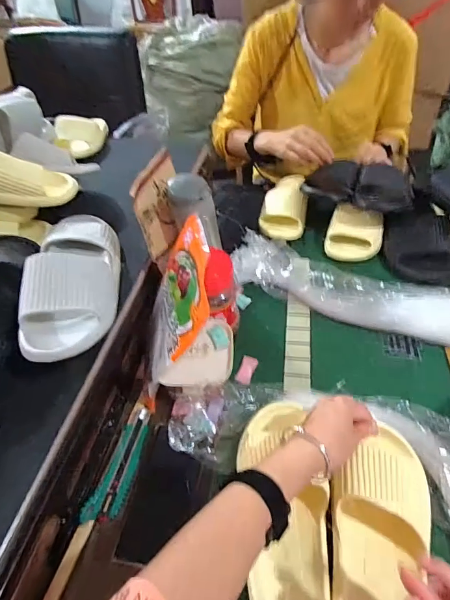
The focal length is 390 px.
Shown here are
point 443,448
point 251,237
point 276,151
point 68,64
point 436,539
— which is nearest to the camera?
point 436,539

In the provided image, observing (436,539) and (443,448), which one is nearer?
(436,539)

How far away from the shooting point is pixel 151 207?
59.0 cm

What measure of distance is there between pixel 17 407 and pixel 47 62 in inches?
51.38

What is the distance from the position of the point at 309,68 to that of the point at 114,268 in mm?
670

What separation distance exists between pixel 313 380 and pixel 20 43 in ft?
4.93

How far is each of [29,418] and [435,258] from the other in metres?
0.70

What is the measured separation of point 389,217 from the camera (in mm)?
773

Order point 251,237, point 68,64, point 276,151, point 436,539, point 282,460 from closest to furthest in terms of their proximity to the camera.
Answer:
point 282,460, point 436,539, point 251,237, point 276,151, point 68,64

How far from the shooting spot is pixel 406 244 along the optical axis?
729 mm

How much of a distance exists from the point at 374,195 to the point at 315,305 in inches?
10.86

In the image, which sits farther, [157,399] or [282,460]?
[157,399]

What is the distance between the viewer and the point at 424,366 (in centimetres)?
57.9

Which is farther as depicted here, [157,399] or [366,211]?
[366,211]

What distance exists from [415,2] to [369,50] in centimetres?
94.1

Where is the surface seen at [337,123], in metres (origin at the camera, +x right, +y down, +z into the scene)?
(0.272, -0.428, 0.942)

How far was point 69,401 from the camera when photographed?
46.8cm

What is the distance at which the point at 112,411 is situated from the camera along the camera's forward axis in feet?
1.92

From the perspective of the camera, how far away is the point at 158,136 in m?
1.32

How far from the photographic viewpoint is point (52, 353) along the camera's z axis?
443 millimetres

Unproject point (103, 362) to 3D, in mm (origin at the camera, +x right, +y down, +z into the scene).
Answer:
(-163, 84, 519)

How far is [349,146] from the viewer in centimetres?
98.2

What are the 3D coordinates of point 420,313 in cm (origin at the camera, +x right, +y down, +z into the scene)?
(30.8, 2.2, 61.3)
